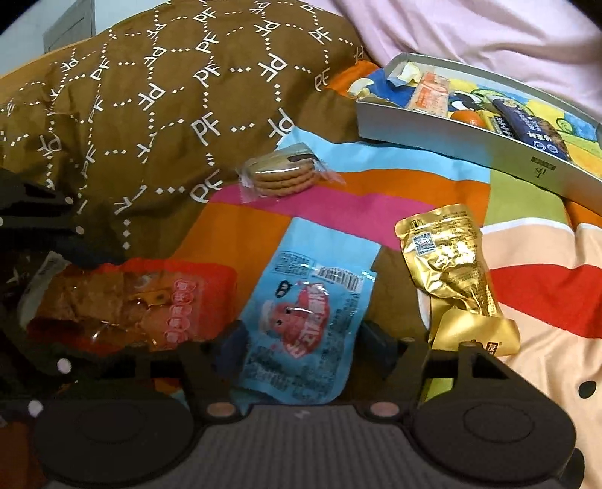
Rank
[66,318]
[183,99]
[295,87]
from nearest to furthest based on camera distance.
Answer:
1. [66,318]
2. [183,99]
3. [295,87]

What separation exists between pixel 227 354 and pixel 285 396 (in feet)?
0.149

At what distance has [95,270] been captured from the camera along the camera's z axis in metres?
0.144

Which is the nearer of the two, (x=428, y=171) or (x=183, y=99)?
(x=428, y=171)

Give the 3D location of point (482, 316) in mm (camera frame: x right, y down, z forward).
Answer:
(103, 31, 134)

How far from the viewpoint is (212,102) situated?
231 millimetres

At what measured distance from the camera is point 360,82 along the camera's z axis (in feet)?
0.659

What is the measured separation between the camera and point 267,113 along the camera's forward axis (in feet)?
0.786

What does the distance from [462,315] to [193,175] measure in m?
0.214

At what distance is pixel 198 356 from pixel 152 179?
16.3 cm

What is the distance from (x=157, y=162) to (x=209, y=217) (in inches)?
2.80

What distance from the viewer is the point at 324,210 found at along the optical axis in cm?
18.3

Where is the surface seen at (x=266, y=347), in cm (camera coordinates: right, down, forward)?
(-1.9, 4.6, 14.4)

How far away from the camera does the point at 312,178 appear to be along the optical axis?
192mm

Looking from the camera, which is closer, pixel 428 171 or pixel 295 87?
pixel 428 171

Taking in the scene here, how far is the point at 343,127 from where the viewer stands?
10.32 inches

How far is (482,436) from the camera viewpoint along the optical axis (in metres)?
0.039

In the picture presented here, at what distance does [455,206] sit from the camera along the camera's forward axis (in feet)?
0.546

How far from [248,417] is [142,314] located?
0.115 metres

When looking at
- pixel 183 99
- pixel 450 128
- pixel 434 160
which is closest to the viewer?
pixel 450 128

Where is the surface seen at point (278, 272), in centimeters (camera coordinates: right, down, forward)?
(-1.4, 0.6, 16.6)

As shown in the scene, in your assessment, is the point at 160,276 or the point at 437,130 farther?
the point at 437,130

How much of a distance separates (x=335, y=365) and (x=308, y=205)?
0.346 feet
